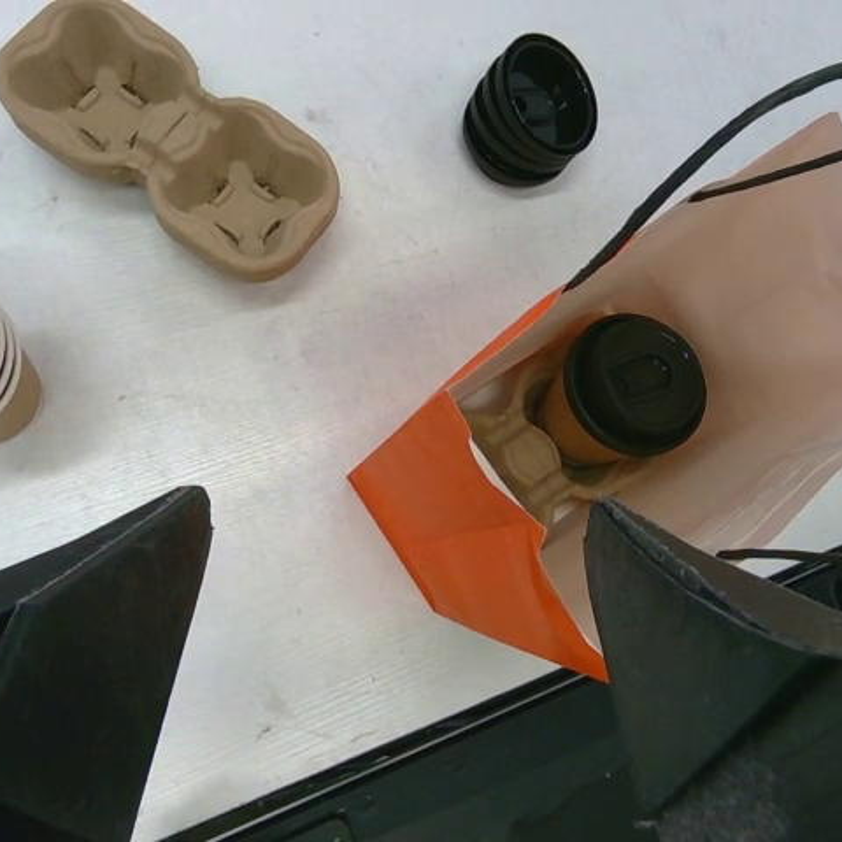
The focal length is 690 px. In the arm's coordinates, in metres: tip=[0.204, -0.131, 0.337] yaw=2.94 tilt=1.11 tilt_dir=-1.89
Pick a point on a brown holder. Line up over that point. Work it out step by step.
Brown holder: at (95, 83)
Spot straight below the gripper: (301, 554)
Gap right in the image ~ -0.154 m
Gap up in the image ~ 0.306 m
Image right, in the arm's axes = (cos(yaw), sin(yaw)) = (cos(2.94), sin(2.94)) = (-0.980, 0.200)
Image up, in the arm's axes = (-sin(yaw), cos(yaw)) = (-0.200, -0.980)
Move = gap right * image right + gap up * image up = -0.154 * (-0.980, 0.200) + 0.306 * (-0.200, -0.980) = (0.090, -0.331) m
New position = tip + move = (0.204, -0.131) + (0.090, -0.331) = (0.294, -0.462) m
Distance to move = sqrt(0.090**2 + (-0.331)**2) = 0.343 m
Lined up before moving (within 0.02 m)? 0.343 >= 0.02, so no
